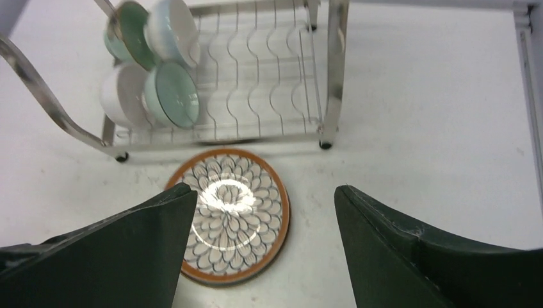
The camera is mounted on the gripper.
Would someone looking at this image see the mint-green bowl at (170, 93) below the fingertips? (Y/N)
N

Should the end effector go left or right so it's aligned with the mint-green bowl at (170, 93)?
left

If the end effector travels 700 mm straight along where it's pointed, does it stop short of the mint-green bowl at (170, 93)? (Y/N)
N

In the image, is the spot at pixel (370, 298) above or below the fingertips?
below

